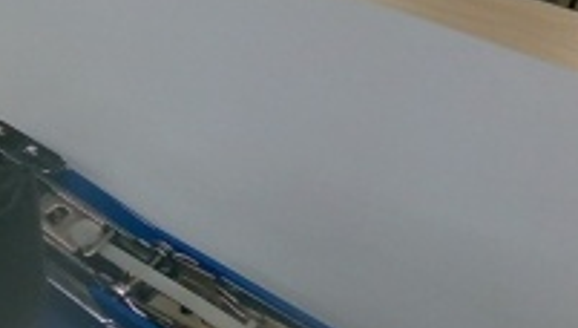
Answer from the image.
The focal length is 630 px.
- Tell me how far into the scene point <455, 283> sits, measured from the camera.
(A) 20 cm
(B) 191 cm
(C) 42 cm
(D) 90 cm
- (A)
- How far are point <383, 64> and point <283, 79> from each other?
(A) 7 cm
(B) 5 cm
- (B)
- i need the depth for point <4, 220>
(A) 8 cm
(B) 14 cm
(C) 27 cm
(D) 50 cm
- (A)
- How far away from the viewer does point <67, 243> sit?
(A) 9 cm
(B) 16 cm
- (B)
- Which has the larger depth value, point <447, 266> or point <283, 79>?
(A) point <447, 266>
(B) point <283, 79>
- (B)
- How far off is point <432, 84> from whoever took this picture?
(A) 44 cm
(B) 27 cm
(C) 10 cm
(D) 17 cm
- (B)
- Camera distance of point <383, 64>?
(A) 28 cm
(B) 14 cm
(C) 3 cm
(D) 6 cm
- (A)
